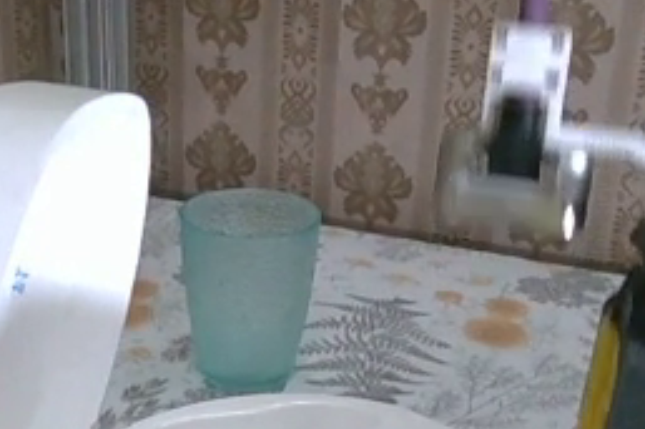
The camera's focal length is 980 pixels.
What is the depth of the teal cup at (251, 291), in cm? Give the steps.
Real size ≈ 6.6 cm
Edges: (186, 291), (309, 291)
Apparent size = 309 − 186 = 123 px
Depth = focal length × real size / apparent size = 980 × 6.6 / 123 = 52.6 cm
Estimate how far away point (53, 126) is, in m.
0.064
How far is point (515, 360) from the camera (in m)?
0.591
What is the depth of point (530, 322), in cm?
64.0
